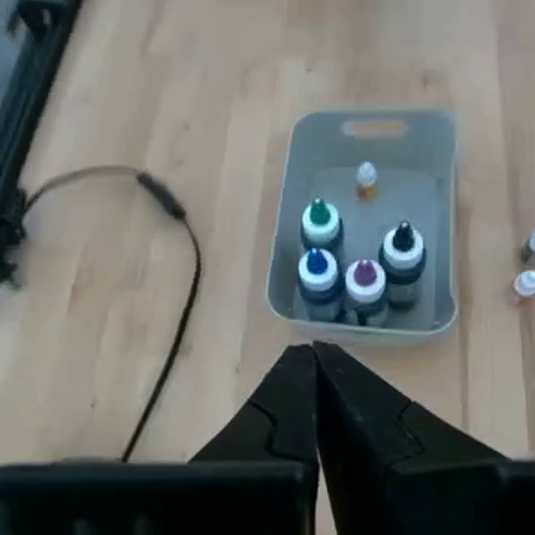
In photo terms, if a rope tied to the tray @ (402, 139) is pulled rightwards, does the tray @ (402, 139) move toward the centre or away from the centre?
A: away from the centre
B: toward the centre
A: away from the centre
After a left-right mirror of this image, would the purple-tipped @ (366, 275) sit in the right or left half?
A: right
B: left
B: left
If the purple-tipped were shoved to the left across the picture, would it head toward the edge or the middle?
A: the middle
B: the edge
A: the middle
